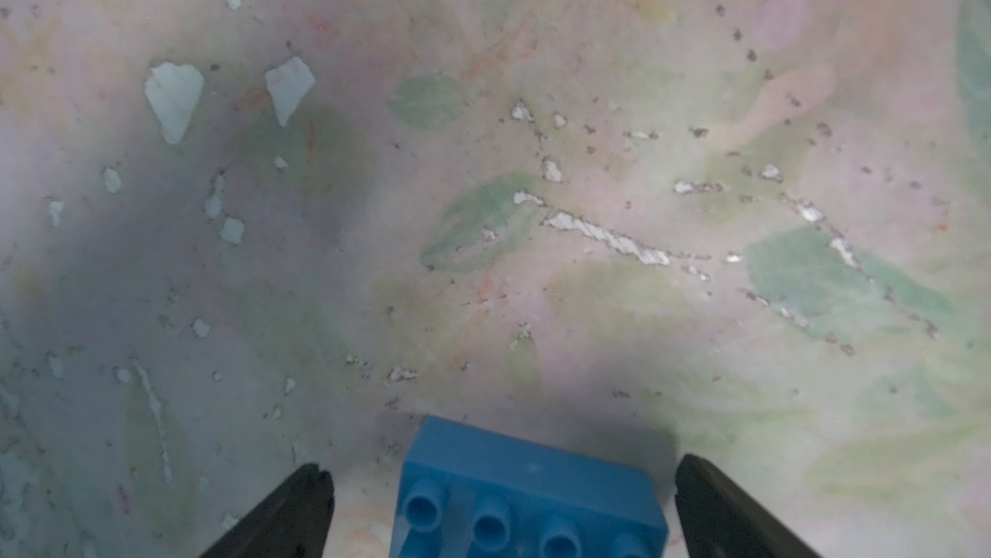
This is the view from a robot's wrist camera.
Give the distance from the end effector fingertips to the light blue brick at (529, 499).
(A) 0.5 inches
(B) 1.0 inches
A
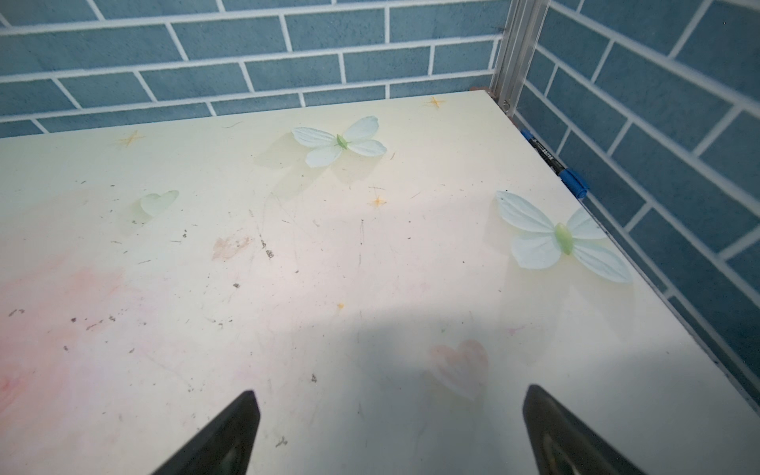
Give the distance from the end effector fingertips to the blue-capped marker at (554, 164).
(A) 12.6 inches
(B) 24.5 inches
A
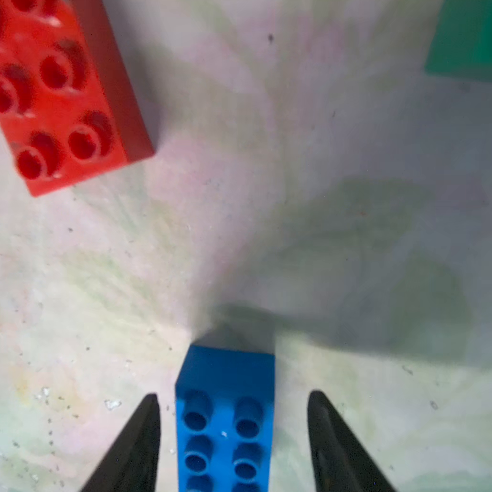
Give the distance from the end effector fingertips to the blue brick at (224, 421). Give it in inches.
0.3 inches
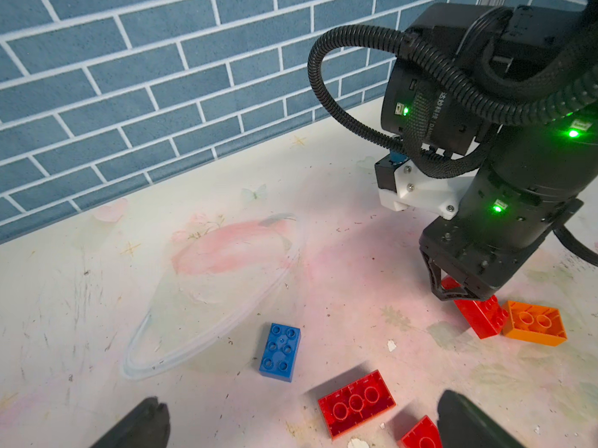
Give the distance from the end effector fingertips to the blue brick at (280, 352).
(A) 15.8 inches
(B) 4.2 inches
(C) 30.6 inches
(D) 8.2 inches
D
